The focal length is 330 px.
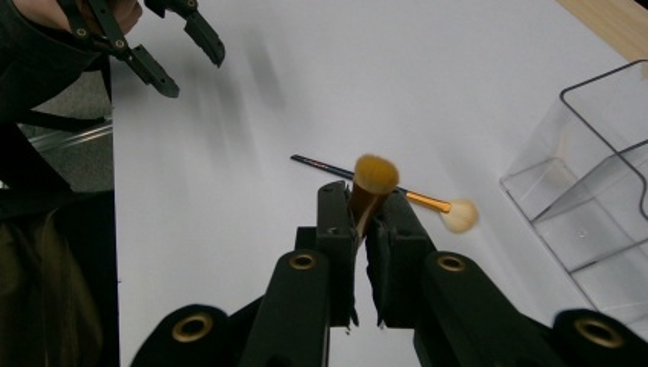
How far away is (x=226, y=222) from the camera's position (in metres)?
0.286

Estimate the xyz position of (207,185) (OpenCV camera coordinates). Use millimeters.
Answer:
(-107, 2, 305)

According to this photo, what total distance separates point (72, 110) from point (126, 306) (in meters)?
1.228

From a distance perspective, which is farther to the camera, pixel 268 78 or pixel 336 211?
pixel 268 78

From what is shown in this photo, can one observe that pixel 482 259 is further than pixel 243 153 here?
No

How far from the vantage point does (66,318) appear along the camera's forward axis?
34.5 centimetres

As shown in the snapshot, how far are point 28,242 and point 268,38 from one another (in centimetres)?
35.5

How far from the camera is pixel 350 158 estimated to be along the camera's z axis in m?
0.301

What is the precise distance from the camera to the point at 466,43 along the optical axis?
35.2 cm

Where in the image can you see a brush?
(372, 184)

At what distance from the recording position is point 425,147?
0.297 metres

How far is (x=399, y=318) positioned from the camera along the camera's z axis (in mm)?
77

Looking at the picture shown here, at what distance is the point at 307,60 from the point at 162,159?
185mm

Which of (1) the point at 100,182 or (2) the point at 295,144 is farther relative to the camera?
(1) the point at 100,182

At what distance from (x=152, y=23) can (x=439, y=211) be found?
0.422m

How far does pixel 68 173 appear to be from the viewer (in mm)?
1061

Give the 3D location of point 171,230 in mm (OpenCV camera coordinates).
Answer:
(-132, 41, 288)

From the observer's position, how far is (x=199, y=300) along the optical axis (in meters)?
0.256
